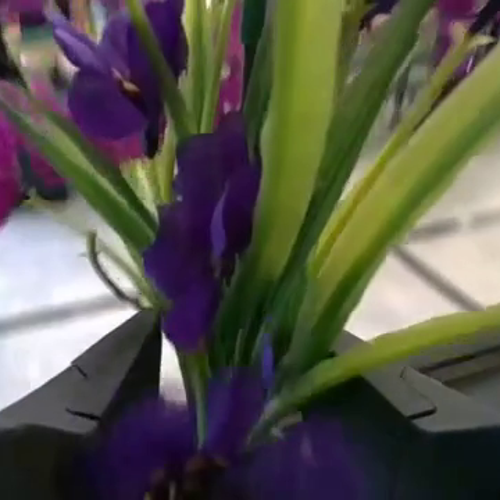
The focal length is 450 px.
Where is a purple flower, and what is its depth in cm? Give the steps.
Location: (203, 238)
Edges: (168, 336), (239, 114)
Apparent size = sqrt((239 - 168)^2 + (336 - 114)^2) = 233 px
Physical size: about 4.7 cm
Distance from the camera = focal length * physical size / apparent size = 450 * 4.7 / 233 = 9.1 cm
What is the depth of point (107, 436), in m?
0.062
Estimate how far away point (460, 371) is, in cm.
36.0
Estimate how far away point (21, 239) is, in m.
2.497
